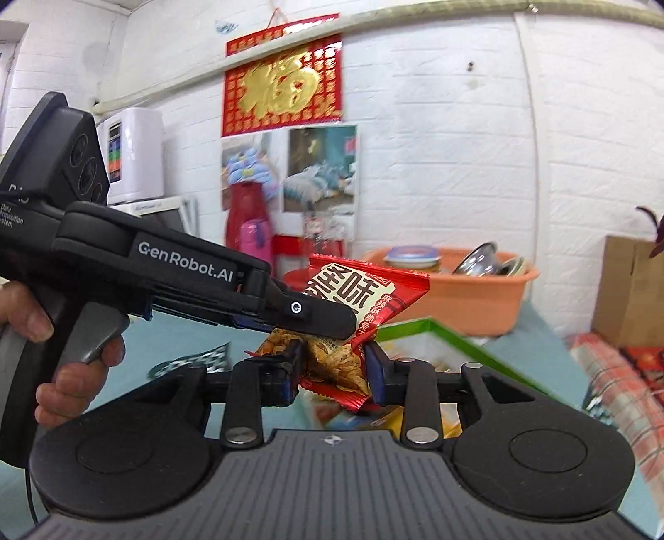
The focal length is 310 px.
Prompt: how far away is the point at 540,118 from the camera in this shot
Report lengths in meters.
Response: 0.547

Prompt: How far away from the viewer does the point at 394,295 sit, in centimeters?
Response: 14.5

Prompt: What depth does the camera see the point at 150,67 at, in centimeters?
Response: 82.0

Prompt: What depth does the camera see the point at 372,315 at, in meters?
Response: 0.139

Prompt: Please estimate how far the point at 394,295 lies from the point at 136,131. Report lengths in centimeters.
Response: 89.2

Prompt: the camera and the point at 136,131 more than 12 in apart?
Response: Yep.

